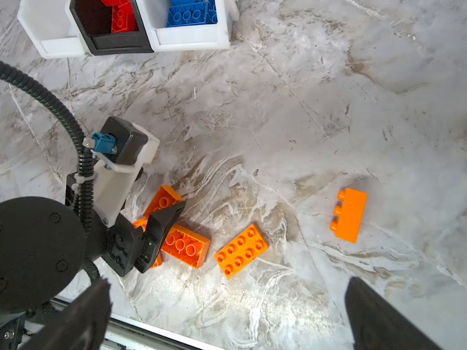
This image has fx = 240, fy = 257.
Based on the image, should the gripper go left or right to approach the small orange plastic brick at pixel (248, 246)?
Right.
The black bin at pixel (91, 13) left or right of gripper?
Left.
Moving the black bin at pixel (91, 13) toward the small orange plastic brick at pixel (248, 246): up or down, as seen in the picture?
Down.
Picture the gripper moving 8 inches forward the way it points: would its fingertips end up past the black bin at pixel (91, 13)? (yes/no)
No.
Would going 2.7 inches forward leave the gripper's fingertips short of the small orange plastic brick at pixel (248, 246)? (yes/no)
Yes.
